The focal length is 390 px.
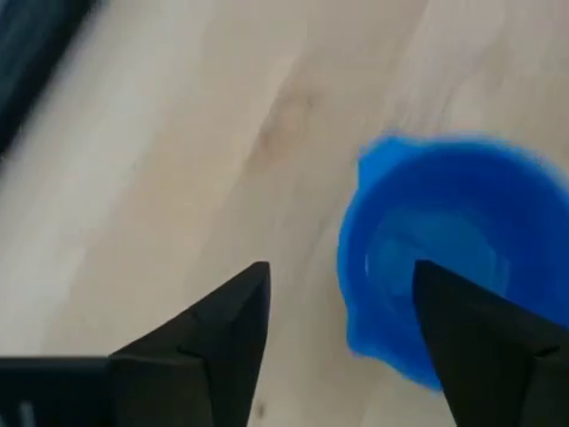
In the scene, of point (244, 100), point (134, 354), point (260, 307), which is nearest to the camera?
point (134, 354)

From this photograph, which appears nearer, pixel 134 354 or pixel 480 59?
pixel 134 354

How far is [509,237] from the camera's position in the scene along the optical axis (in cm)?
14.2

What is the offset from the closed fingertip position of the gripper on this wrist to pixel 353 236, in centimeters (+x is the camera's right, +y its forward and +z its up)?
(0.5, 1.7, 1.3)

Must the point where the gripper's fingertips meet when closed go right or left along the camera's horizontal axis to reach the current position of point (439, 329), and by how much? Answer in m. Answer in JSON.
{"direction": "right", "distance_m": 0.019}

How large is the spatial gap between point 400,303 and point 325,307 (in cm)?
3.1

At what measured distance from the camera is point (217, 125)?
0.609ft

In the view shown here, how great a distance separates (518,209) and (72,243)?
0.190 m

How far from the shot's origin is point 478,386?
0.072 m

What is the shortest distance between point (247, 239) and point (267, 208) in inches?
0.65

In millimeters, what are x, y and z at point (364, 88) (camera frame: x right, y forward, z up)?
(38, 179, 59)

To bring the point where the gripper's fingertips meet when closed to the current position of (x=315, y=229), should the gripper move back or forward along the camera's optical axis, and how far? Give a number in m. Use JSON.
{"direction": "forward", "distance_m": 0.061}

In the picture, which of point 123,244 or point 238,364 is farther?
point 123,244

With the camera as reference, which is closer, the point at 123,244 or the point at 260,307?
the point at 260,307

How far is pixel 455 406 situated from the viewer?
8.2 cm

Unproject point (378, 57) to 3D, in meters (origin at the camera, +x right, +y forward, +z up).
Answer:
(0.045, 0.181, 0.075)

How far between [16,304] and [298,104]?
159 millimetres

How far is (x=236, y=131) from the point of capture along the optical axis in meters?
0.184

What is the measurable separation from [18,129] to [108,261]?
0.085m

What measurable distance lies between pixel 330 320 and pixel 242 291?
0.085 meters

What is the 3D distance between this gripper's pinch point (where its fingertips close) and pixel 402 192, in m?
0.059

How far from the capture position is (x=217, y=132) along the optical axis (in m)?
0.185

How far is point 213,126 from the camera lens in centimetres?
18.6

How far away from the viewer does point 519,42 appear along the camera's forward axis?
0.566ft

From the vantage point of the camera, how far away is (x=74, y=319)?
177 millimetres

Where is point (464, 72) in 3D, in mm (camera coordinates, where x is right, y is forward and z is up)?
(84, 174, 66)

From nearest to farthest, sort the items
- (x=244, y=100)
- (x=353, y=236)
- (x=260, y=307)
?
(x=260, y=307), (x=353, y=236), (x=244, y=100)
